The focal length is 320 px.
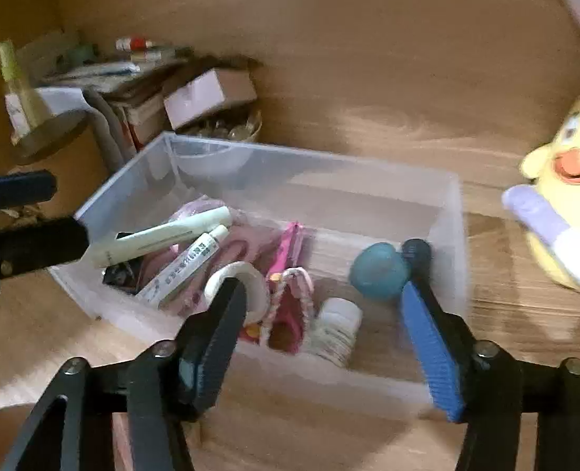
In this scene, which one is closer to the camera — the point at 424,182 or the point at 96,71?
the point at 424,182

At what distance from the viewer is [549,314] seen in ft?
0.64

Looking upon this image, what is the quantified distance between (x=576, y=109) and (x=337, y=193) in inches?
8.68

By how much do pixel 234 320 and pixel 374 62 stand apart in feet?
0.90

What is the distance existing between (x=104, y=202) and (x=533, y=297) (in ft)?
1.16

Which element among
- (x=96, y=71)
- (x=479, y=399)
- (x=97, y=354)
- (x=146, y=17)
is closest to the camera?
(x=479, y=399)

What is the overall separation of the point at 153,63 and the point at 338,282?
268 millimetres

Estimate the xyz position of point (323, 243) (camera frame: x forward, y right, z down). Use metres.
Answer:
(0.276, 0.028, 0.007)

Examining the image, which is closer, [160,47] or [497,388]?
[497,388]

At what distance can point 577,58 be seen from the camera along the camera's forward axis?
0.18 metres

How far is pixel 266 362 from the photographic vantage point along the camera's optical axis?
0.449 feet

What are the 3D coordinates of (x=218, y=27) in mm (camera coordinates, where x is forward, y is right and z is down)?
(296, -84, -224)

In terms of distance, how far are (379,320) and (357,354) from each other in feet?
0.10

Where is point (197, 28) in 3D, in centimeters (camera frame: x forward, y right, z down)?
(30.3, -11.1, -22.9)

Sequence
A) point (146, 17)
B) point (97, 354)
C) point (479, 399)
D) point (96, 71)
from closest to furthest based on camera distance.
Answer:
1. point (479, 399)
2. point (97, 354)
3. point (96, 71)
4. point (146, 17)

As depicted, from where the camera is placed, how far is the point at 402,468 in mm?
145

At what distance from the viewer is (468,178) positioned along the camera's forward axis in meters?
0.32

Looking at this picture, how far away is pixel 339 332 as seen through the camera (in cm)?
18.4

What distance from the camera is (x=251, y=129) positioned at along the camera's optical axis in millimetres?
307

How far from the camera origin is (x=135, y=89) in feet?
0.88

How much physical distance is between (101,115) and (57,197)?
0.290 feet

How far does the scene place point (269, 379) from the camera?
0.17 metres
